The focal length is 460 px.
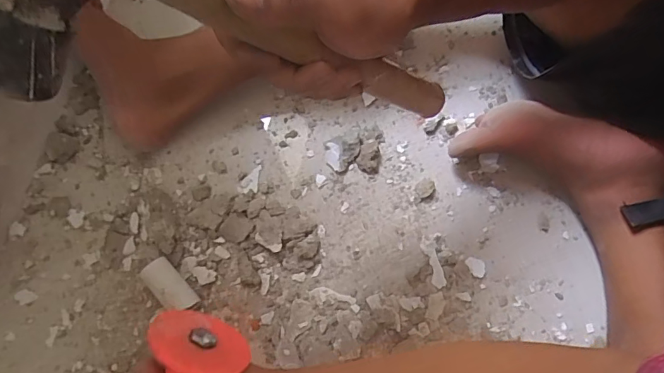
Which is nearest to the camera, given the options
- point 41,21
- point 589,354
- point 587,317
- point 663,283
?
point 41,21

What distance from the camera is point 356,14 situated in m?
0.240

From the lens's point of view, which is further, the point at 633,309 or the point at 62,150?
the point at 62,150

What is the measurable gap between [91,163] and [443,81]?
43.6 centimetres

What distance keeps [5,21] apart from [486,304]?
18.42 inches

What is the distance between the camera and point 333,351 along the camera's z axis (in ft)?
1.541

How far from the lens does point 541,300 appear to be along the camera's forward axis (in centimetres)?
48.9

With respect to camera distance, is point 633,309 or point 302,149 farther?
point 302,149

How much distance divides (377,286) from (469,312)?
0.334 ft

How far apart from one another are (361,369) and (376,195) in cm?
23.2

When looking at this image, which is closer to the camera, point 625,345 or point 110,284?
point 625,345

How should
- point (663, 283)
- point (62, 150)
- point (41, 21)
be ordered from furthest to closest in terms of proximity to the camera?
point (62, 150), point (663, 283), point (41, 21)

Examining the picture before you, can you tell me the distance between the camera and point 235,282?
0.504 meters

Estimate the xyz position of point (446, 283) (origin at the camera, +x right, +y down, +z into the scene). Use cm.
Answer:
(12.5, 10.5, 49.5)

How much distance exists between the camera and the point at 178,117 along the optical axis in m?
0.541

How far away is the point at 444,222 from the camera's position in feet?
1.691

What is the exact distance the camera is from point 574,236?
19.88 inches

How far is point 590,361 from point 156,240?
0.426m

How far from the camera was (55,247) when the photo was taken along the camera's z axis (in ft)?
1.734

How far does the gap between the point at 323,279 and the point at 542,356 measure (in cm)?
24.8

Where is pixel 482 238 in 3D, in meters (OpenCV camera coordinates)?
(0.168, 0.058, 0.508)

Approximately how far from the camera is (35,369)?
49.4cm

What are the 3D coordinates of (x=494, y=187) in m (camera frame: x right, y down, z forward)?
(0.187, 0.001, 0.522)
